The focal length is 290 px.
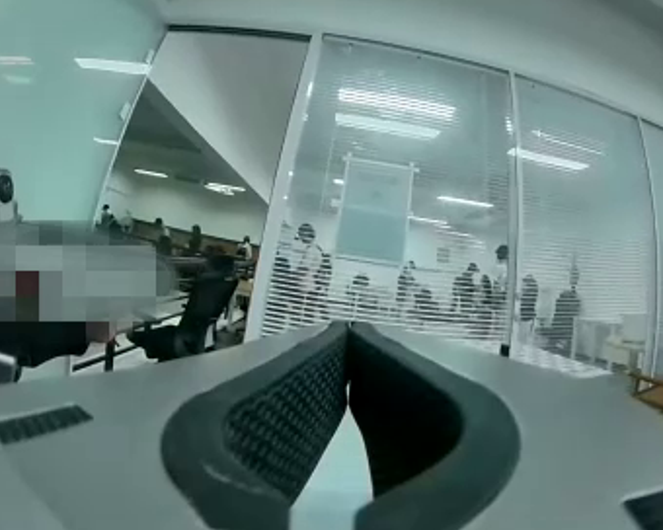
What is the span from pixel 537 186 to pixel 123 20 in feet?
7.020

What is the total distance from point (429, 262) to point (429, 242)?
82mm

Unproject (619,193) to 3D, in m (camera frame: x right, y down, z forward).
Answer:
(1.595, -0.281, 1.203)

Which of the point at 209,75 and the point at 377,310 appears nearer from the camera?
the point at 377,310

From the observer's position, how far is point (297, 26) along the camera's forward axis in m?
1.147

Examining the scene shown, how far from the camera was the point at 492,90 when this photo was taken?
3.885ft

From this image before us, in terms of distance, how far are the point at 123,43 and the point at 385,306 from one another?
66.89 inches

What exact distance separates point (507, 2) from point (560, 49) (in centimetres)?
44.9

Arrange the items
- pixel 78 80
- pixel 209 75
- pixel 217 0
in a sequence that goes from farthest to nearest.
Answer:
pixel 209 75 → pixel 217 0 → pixel 78 80

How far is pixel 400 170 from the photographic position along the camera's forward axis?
1206 mm

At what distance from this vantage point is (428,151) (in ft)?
3.935

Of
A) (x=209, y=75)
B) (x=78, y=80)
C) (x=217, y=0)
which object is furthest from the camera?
(x=209, y=75)

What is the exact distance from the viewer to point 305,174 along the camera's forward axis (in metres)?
1.207

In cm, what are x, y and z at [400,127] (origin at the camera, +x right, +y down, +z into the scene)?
(31.4, -60.5, 119.6)

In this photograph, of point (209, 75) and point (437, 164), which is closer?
point (437, 164)

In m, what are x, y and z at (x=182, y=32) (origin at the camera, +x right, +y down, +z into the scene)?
(-0.869, -1.226, 1.202)

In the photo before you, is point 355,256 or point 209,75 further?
point 209,75

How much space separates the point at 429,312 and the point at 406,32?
1373 mm

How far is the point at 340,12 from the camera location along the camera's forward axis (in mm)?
1149

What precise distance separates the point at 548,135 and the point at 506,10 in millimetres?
857

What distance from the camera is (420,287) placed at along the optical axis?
122.0 cm

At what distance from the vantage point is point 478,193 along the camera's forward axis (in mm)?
1203

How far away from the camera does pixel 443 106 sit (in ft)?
3.903
